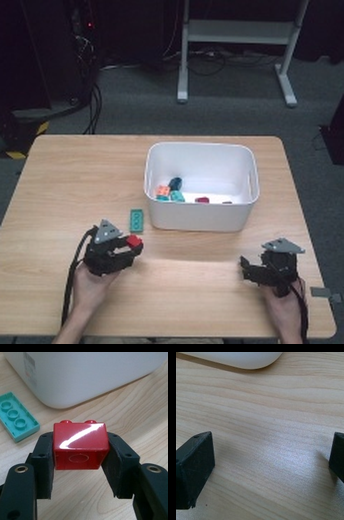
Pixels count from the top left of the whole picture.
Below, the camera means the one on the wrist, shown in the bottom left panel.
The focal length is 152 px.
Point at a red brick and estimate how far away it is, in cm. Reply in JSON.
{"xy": [80, 446], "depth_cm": 8.8}
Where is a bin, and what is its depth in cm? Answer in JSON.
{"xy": [82, 376], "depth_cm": 15.8}
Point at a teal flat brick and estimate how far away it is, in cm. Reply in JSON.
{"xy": [13, 416], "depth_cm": 17.8}
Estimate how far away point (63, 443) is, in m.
0.089
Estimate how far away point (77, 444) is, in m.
0.089
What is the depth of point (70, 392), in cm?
17.0
